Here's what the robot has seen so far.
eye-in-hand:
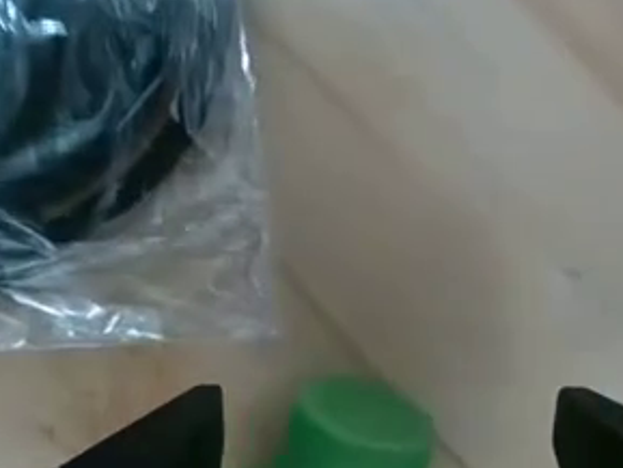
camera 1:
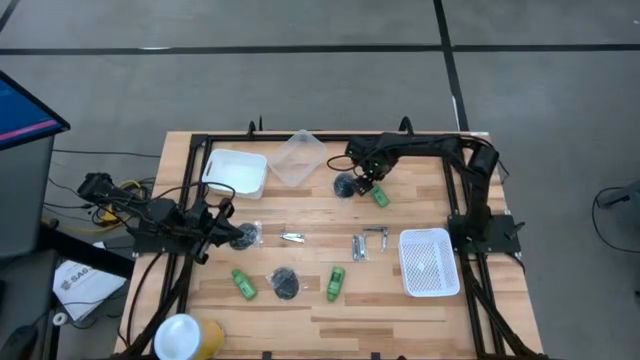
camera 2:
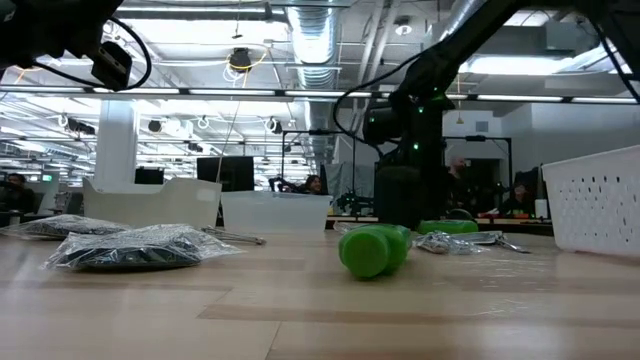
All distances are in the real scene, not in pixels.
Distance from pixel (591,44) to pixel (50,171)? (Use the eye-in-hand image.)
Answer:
8.0 centimeters or so.
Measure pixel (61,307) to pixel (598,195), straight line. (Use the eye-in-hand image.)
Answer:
About 8.5 centimeters apart.
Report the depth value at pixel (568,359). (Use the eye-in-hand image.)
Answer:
Roughly 11.2 centimeters.
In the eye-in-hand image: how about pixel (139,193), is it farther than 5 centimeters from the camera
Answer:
Yes
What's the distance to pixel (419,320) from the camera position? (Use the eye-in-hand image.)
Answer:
11.1 centimeters.
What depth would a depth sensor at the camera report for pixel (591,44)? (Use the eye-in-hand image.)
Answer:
I'd estimate 10.3 centimeters.
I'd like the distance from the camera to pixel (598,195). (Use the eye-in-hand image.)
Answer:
About 10.7 centimeters.
